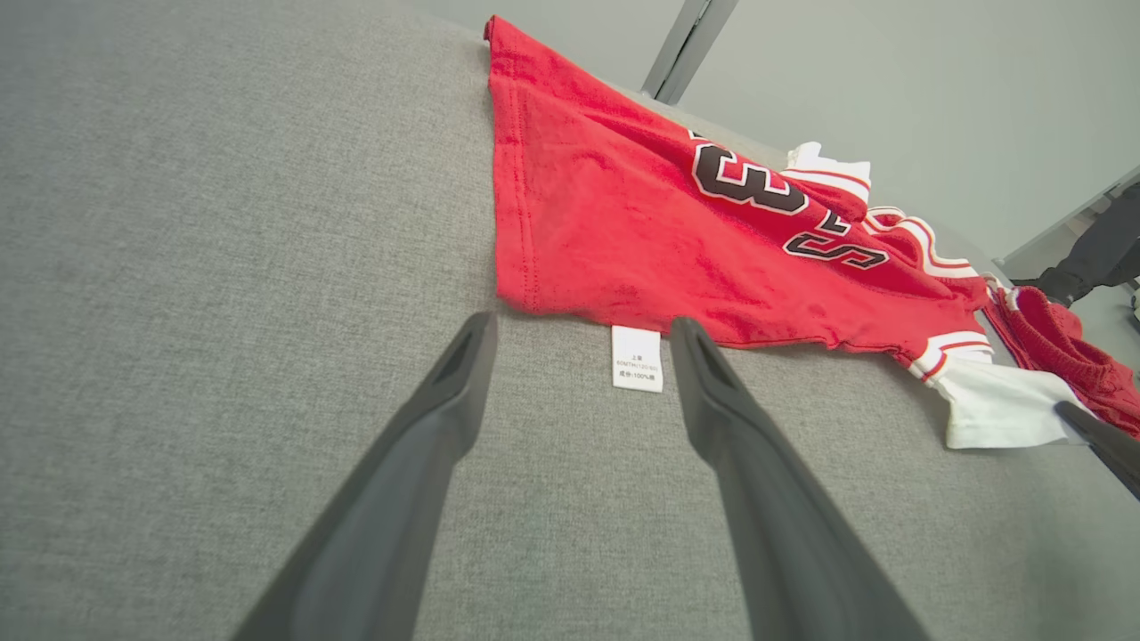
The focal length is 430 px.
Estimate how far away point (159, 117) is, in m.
0.191
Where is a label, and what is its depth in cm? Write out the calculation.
Pixel: (637, 358)
Endpoints: (637, 328), (637, 390)
Size in the image = 390 - 328 = 62 px
True size ≈ 3.0 cm
Depth = focal length × true size / size in the image = 430 × 3.0 / 62 = 20.8 cm
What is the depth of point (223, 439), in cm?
13.7
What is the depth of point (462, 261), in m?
0.205
